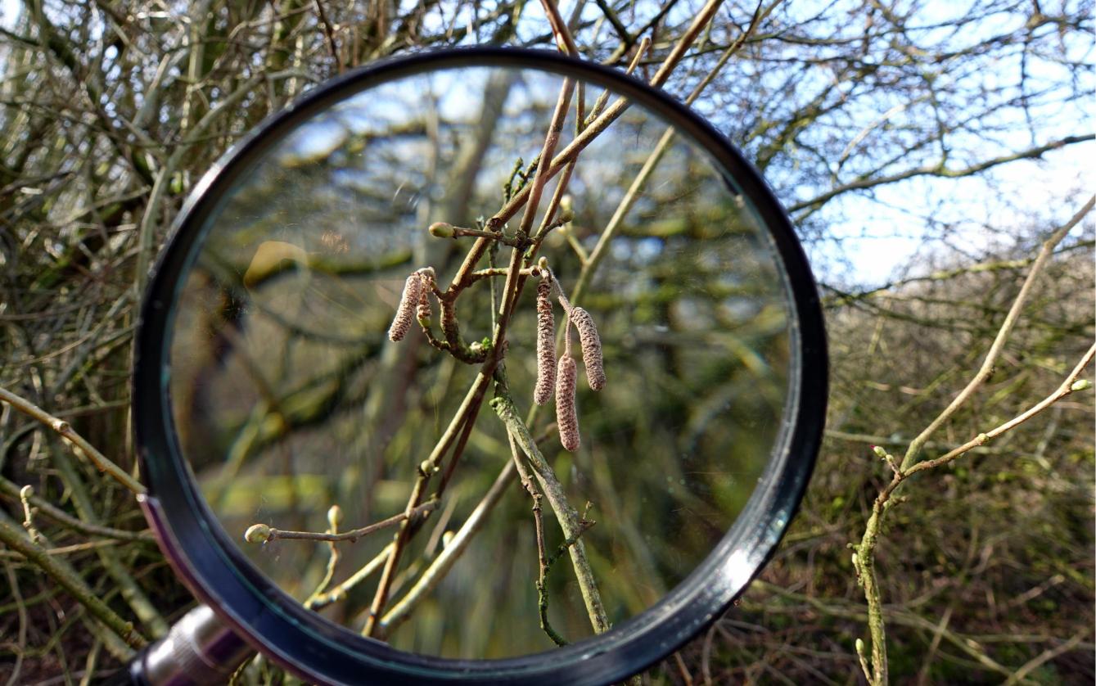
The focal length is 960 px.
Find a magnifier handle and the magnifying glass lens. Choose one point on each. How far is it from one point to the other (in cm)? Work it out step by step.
Magnifier handle: pixel (187, 654), depth ≈ 11.6 cm
Magnifying glass lens: pixel (439, 389), depth ≈ 15.3 cm
Difference across the image ≈ 4.0 cm
Depth difference = 15.3 - 11.6 = 3.7 cm
Straight-line distance = √(difference across the image² + depth difference²) = √(4.0² + 3.7²) = 5.4 cm
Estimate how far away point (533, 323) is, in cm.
13.9
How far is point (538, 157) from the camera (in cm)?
13.8
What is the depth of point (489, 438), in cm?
15.1
